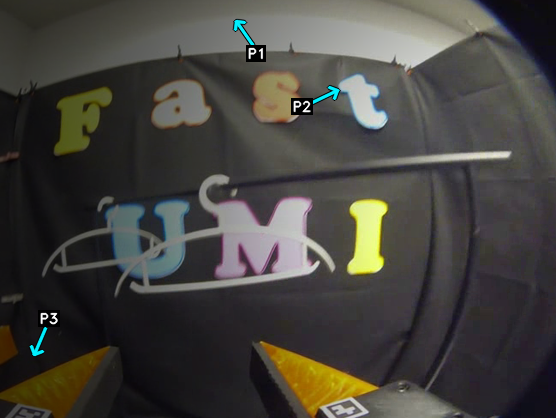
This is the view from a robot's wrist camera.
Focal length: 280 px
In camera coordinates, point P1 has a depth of 130.9cm.
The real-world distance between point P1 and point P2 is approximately 88.3cm.
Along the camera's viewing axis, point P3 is 68.6cm out.
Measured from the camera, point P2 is 105.8cm away.
